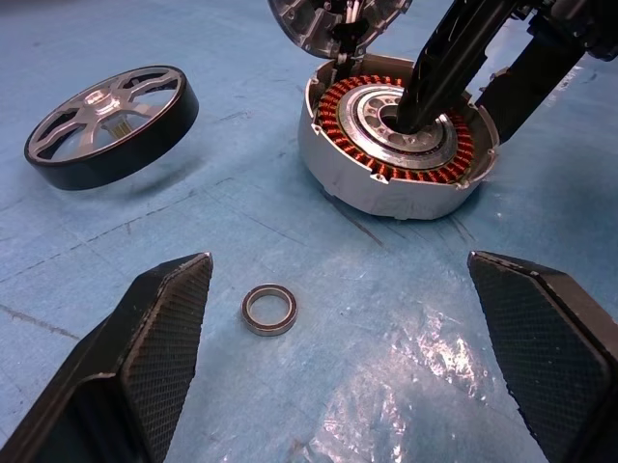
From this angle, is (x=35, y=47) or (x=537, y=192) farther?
(x=35, y=47)

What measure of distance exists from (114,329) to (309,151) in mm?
124

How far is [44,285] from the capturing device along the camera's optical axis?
0.143 meters

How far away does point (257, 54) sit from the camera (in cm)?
31.6

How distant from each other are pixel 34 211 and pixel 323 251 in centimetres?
13.2

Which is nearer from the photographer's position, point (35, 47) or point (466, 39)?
point (466, 39)

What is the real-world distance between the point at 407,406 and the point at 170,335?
0.079 metres

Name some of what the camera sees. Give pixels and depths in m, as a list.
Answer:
- housing (396, 145): 0.166 m
- rotor (111, 120): 0.175 m

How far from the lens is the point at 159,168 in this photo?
0.197m

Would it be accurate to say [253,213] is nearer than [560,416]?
No

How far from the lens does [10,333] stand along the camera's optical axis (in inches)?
5.06

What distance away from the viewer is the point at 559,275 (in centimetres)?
7.4

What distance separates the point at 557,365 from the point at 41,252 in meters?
0.178

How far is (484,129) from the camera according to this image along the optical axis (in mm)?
180

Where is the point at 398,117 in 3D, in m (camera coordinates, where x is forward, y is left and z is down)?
(0.172, -0.040, -0.054)

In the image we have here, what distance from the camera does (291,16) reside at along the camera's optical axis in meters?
0.162

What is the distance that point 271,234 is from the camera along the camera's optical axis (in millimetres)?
166

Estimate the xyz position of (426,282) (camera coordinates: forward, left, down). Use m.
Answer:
(0.153, -0.046, 0.018)
